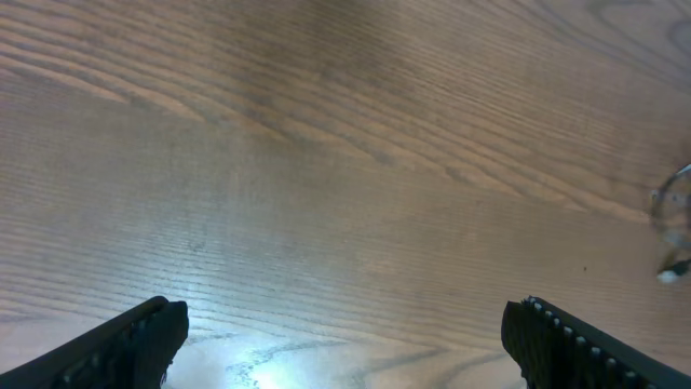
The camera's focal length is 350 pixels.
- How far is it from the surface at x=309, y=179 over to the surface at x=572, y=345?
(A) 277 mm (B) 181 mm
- A
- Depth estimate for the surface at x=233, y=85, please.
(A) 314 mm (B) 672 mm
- A
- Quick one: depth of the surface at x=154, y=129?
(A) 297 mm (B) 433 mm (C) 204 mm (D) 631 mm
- A
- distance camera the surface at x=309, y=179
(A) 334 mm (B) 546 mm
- A
